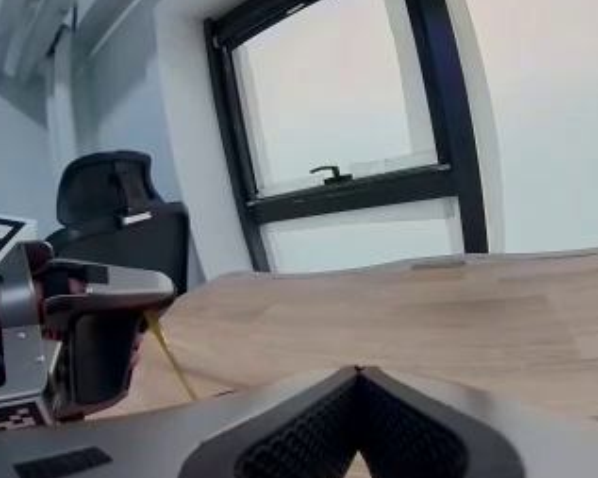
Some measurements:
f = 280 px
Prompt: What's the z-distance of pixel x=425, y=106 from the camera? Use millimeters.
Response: The camera is 778 millimeters from pixel x=425, y=106.

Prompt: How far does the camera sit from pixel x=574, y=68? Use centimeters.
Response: 48.9 centimeters from the camera.

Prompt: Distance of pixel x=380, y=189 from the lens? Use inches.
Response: The depth is 35.7 inches.

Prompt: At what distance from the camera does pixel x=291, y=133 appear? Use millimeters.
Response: 1081 millimeters.

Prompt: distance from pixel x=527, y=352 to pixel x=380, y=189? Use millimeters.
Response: I'd say 729 millimeters.

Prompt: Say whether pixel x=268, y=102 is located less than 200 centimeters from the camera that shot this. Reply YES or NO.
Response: YES

